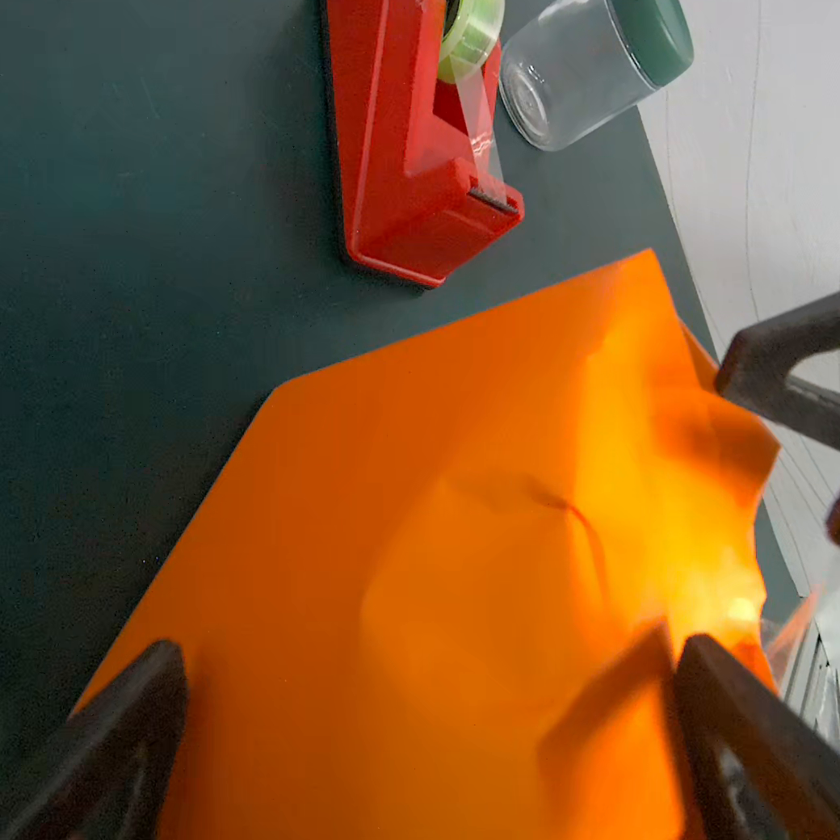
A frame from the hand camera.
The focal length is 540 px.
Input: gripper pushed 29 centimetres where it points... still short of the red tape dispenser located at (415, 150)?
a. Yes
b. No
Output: b. No
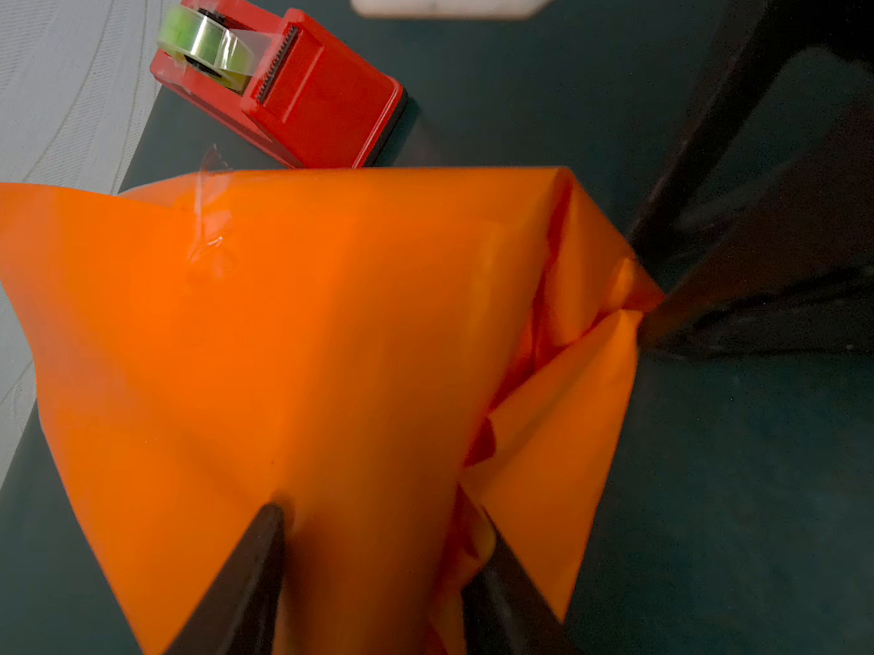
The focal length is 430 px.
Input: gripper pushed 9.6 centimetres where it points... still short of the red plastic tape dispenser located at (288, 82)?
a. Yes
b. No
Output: a. Yes
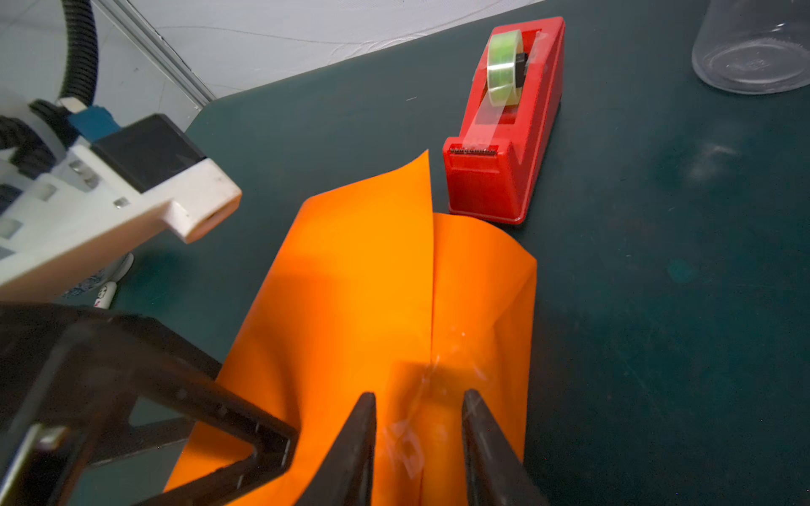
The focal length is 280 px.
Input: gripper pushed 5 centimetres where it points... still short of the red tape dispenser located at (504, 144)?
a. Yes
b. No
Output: a. Yes
